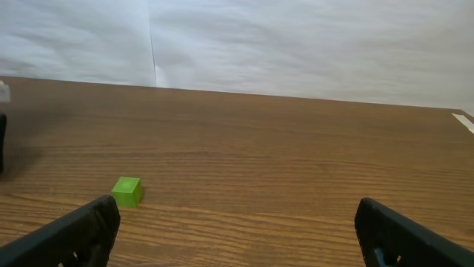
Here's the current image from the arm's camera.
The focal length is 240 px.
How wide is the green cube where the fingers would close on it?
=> 35 millimetres
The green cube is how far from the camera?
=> 305 millimetres
